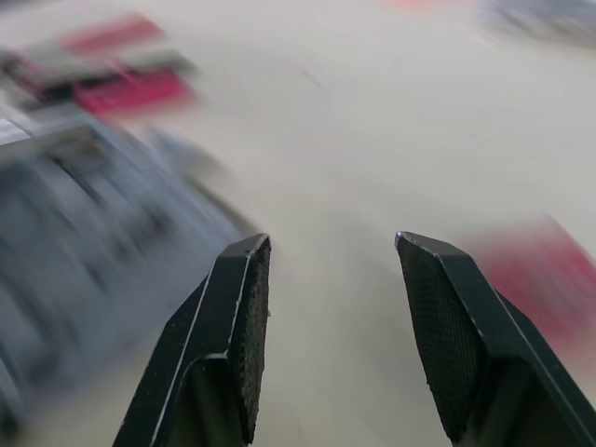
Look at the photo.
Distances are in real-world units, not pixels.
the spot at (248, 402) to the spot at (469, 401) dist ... 4 cm.
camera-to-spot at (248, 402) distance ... 7 cm.
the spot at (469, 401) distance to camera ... 6 cm.
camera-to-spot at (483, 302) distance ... 6 cm.
